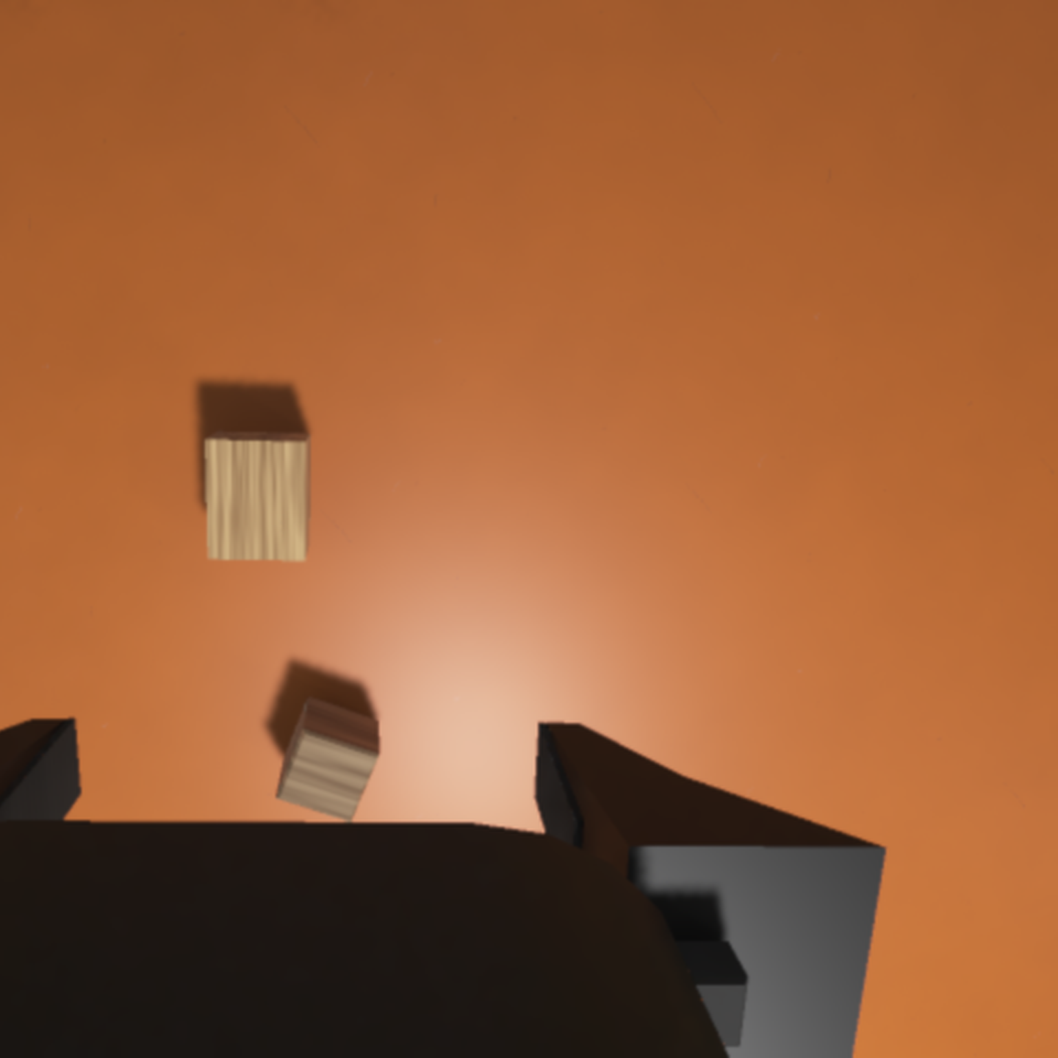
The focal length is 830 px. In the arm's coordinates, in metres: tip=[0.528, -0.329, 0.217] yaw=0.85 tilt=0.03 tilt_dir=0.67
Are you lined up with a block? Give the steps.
Block: at (258, 494)
Going straight down, the gripper lands at: (347, 495)
Offset right in the image ≈ -0.033 m
Offset up in the image ≈ 0.006 m
Image right, in the arm's axes = (cos(yaw), sin(yaw)) = (cos(0.85), sin(0.85)) = (0.660, 0.751)
Image up, in the arm's axes = (-sin(yaw), cos(yaw)) = (-0.751, 0.660)
Move = offset right · image right + offset up · image up = -0.033 · (0.660, 0.751) + 0.006 · (-0.751, 0.660) = (-0.026, -0.021) m
New position = tip + move = (0.528, -0.329) + (-0.026, -0.021) = (0.502, -0.350) m
Distance to move = √((-0.026)² + (-0.021)²) = 0.033 m
Lined up (within 0.02 m)? 0.033 ≥ 0.02, so no
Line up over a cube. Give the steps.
Cube: at (329, 759)
Going straight down, the gripper lands at: (347, 495)
Offset right in the image ≈ -0.006 m
Offset up in the image ≈ -0.104 m
Image right, in the arm's axes = (cos(yaw), sin(yaw)) = (cos(0.85), sin(0.85)) = (0.660, 0.751)
Image up, in the arm's axes = (-sin(yaw), cos(yaw)) = (-0.751, 0.660)
Move = offset right · image right + offset up · image up = -0.006 · (0.660, 0.751) + (-0.104) · (-0.751, 0.660) = (0.074, -0.073) m
New position = tip + move = (0.528, -0.329) + (0.074, -0.073) = (0.602, -0.402) m
Distance to move = √(0.074² + (-0.073)²) = 0.104 m
Lined up before moving (within 0.02 m)? 0.104 ≥ 0.02, so no
